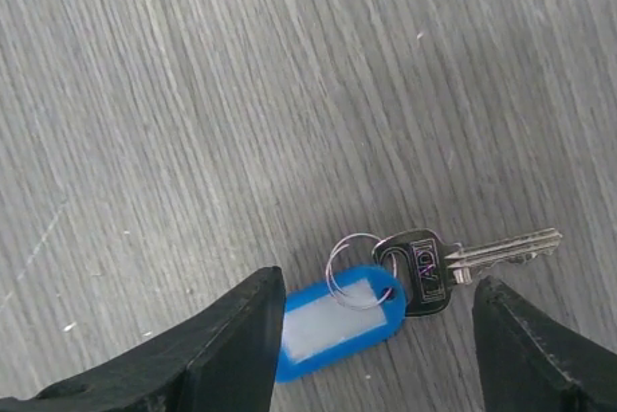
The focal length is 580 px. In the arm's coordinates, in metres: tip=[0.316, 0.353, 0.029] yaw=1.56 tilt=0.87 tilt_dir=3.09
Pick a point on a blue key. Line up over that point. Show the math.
Blue key: pixel (333, 330)
Where the gripper would land: (374, 283)
Offset right in the image ≈ -0.012 m
Offset up in the image ≈ -0.013 m
Image right, in the arm's axes = (cos(yaw), sin(yaw)) = (cos(1.56), sin(1.56)) = (0.011, 1.000)
Image up, in the arm's axes = (-sin(yaw), cos(yaw)) = (-1.000, 0.011)
Move = offset right × image right + offset up × image up = -0.012 × (0.011, 1.000) + (-0.013) × (-1.000, 0.011) = (0.013, -0.012) m
New position = tip + move = (0.316, 0.353) + (0.013, -0.012) = (0.329, 0.341) m
Length of the move = √(0.013² + (-0.012)²) = 0.018 m
Lined up before moving (within 0.02 m)? 0.018 < 0.02, so yes
